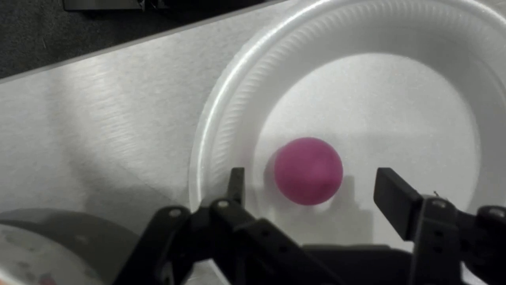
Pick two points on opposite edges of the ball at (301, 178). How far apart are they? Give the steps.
Physical span ≈ 4.2 cm
Opposite edges: (291, 200), (320, 140)
Apparent span = √((320 − 291)² + (200 − 140)²) = 67 px
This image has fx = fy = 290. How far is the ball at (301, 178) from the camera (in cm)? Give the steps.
Distance from the camera = focal length × physical span ÷ apparent span = 290 × 4.2 ÷ 67 = 18.2 cm
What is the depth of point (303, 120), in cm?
19.0
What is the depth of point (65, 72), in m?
0.176
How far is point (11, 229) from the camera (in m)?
0.148
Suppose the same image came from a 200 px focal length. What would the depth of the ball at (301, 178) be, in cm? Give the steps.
Distance from the camera = focal length × physical span ÷ apparent span = 200 × 4.2 ÷ 67 = 12.5 cm
